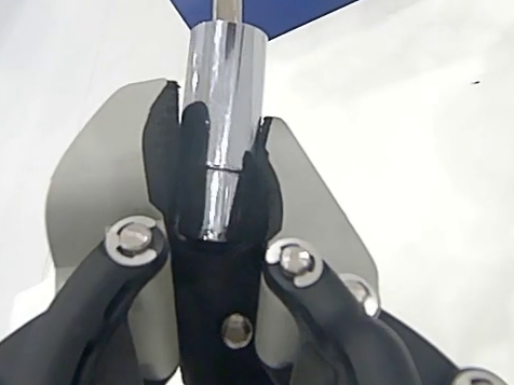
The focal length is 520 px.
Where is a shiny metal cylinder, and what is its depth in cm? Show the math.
Pixel: (227, 59)
Edge pixels: (209, 239), (231, 21)
Size in the image = sqrt((231 - 209)^2 + (239 - 21)^2) = 219 px
Actual size ≈ 4.9 cm
Depth = focal length * actual size / size in the image = 520 * 4.9 / 219 = 11.6 cm
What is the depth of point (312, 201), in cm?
10.5
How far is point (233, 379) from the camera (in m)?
0.109
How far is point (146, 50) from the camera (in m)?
2.165
